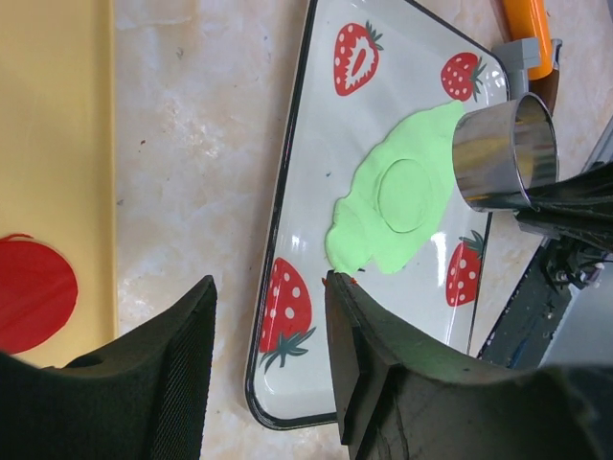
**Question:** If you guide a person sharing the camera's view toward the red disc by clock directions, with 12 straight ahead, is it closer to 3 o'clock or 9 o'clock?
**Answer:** 9 o'clock

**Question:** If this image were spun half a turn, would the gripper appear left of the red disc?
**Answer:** yes

